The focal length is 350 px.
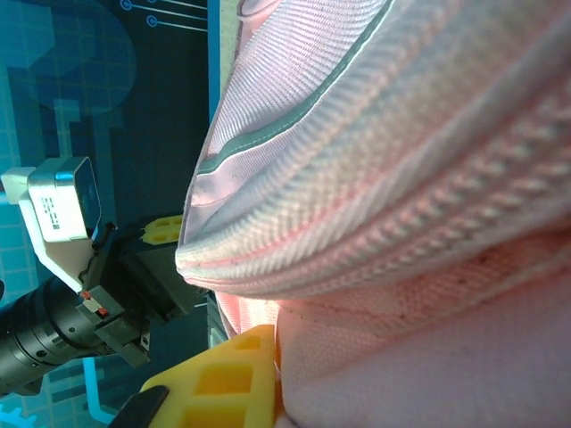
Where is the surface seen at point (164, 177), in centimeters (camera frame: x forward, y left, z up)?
(65.6, 23.0, 7.5)

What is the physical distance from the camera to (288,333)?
0.233 ft

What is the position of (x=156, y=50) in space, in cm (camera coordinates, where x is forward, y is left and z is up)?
(60.1, 22.6, 29.0)

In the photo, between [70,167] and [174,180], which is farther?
[174,180]

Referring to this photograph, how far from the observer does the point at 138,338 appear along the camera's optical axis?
21.9 centimetres

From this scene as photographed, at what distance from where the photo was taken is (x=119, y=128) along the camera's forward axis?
59.8 cm

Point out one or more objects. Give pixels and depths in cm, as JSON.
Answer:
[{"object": "pink fabric", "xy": [419, 224], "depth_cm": 5.3}]

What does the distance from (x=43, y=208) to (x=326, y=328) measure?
0.191m

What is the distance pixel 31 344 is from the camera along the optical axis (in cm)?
22.4

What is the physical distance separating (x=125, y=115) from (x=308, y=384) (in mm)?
640

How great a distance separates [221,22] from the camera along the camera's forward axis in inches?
22.04

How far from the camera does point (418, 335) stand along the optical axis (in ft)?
0.189

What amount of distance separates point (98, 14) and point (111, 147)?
20.7 cm

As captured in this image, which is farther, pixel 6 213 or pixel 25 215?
pixel 6 213

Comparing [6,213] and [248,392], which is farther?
[6,213]

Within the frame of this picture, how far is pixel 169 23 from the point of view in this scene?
0.601 metres

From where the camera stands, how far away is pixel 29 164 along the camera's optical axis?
543mm
